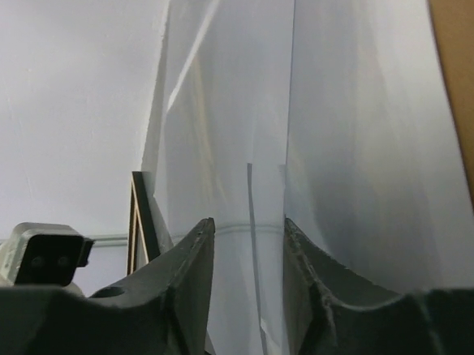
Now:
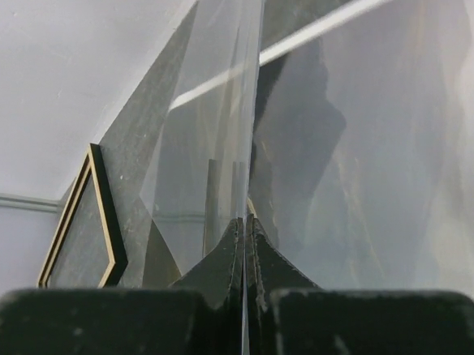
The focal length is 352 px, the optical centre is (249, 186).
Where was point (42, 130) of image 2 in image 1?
[91, 169]
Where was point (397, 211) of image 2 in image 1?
[327, 136]
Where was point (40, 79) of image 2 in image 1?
[71, 123]
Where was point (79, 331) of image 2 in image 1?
on the gripper
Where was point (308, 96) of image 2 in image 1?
[241, 41]
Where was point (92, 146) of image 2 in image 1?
[134, 173]
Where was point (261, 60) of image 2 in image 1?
[208, 26]
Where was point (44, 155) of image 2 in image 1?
[102, 192]
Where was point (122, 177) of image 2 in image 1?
[154, 195]
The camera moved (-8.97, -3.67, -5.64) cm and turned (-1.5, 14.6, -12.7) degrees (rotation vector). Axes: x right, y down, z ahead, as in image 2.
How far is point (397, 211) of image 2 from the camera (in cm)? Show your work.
Same point in image 1: (327, 136)
Lens distortion: small
With the camera's turn undone = (327, 136) rotated by (1.5, -14.6, 12.7) degrees = (247, 136)
Shift in x = 247 - 397 = -150 px
Pixels from centre = 247 - 249 = -2 px
Depth = (focal length * move right - pixels from centre * move ahead) / shift = (352 * (-8.97) - (-2) * (-5.64)) / (-150) = (-3157.44 - 11.28) / (-150) = -3168.72 / (-150) = 21.1 cm
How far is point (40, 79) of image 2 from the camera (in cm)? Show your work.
Same point in image 1: (71, 123)
Lens distortion: small
With the camera's turn undone = (71, 123) rotated by (1.5, -14.6, 12.7) degrees = (-38, 45)
Shift in x = -38 - 40 = -78 px
Pixels from centre = -38 - 249 = -287 px
Depth = (focal length * move right - pixels from centre * move ahead) / shift = (352 * (-8.97) - (-287) * (-5.64)) / (-78) = (-3157.44 - 1618.68) / (-78) = -4776.12 / (-78) = 61.2 cm
